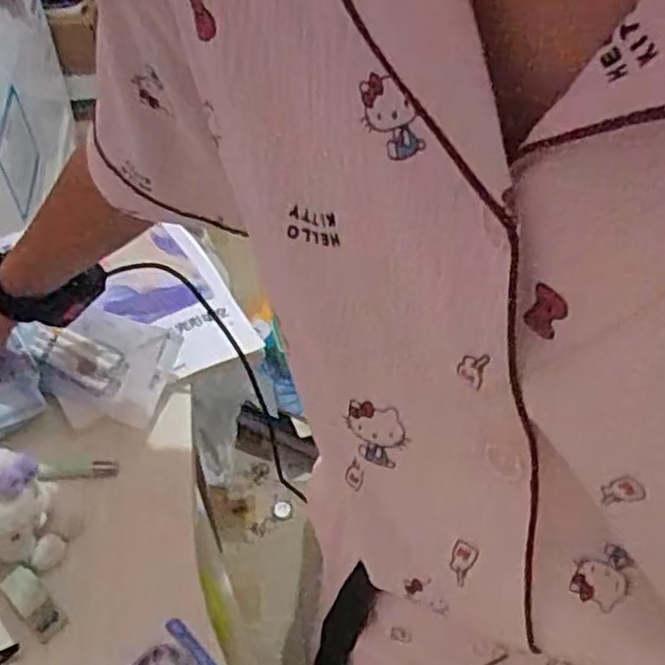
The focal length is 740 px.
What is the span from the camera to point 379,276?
0.804 feet

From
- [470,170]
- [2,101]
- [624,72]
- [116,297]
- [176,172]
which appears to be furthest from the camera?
[2,101]

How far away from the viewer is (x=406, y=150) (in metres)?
0.213

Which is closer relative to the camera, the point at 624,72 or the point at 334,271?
the point at 624,72

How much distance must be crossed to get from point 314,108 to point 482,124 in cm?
7.0

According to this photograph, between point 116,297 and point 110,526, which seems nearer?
point 110,526

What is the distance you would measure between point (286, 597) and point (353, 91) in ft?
4.450

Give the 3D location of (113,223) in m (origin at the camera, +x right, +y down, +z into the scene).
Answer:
(-0.166, -0.082, 0.559)

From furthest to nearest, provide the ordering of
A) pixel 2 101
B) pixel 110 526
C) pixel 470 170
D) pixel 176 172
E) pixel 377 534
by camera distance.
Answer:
1. pixel 2 101
2. pixel 110 526
3. pixel 176 172
4. pixel 377 534
5. pixel 470 170

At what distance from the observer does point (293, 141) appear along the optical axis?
247mm

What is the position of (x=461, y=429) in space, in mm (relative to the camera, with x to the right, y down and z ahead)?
(45, 34, 255)

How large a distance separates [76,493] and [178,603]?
0.450 feet

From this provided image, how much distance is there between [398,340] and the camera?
0.827 feet

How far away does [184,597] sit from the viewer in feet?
1.986

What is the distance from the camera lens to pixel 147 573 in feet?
2.039

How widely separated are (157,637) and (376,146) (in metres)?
0.493

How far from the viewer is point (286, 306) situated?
277 mm

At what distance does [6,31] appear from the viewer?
1239 mm

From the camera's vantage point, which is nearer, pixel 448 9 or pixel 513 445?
pixel 448 9

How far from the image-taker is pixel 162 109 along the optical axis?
366 millimetres

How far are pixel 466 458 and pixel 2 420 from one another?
53.5cm

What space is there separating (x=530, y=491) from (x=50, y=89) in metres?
1.492

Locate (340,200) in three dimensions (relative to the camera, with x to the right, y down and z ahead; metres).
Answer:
(0.003, -0.043, 0.242)
